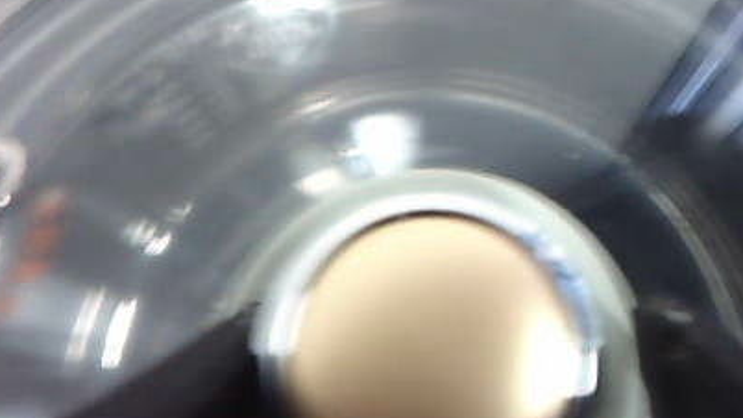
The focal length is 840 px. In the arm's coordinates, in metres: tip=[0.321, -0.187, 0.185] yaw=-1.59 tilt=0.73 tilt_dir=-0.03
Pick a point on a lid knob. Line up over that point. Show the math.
Lid knob: pixel (435, 357)
Going straight down, the gripper lands at: (462, 320)
Offset right in the image ≈ -0.004 m
Offset up in the image ≈ -0.008 m
Image right, in the arm's axes = (cos(yaw), sin(yaw)) = (cos(-1.59), sin(-1.59)) = (-0.019, -1.000)
Image up, in the arm's axes = (-sin(yaw), cos(yaw)) = (1.000, -0.019)
Move = offset right × image right + offset up × image up = -0.004 × (-0.019, -1.000) + (-0.008) × (1.000, -0.019) = (-0.008, 0.004) m
Target = tip + move = (0.321, -0.187) + (-0.008, 0.004) = (0.313, -0.183) m
Length of the move = √((-0.008)² + 0.004²) = 0.009 m
Lined up to begin with (within 0.02 m)? 0.009 < 0.02, so yes
